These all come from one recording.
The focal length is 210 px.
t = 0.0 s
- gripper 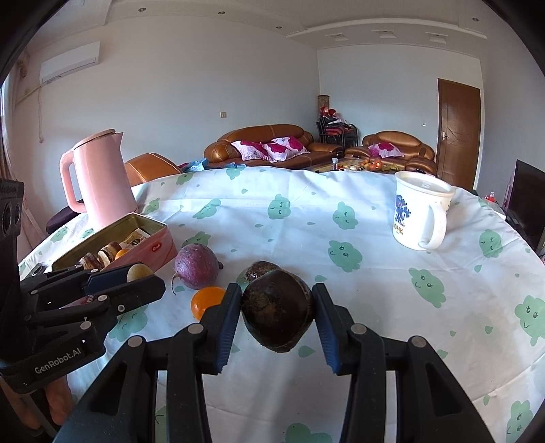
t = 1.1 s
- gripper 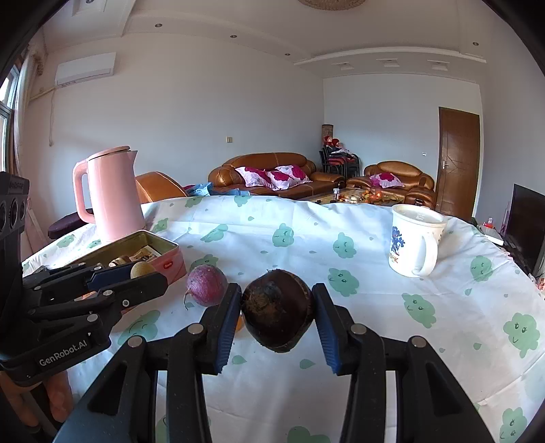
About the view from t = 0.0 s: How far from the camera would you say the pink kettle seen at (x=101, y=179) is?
12.9 inches
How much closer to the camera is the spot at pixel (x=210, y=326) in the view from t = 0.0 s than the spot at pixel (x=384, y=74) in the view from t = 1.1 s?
110.1 inches
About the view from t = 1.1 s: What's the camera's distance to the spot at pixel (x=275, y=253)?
14.3 inches
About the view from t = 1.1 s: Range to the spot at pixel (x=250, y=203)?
18.5 inches
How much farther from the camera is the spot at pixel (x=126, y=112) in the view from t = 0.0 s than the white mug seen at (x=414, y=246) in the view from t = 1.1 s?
54.8 inches
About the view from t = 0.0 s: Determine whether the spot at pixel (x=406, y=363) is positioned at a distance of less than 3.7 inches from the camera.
Yes
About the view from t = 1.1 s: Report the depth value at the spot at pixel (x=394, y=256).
11.6 inches
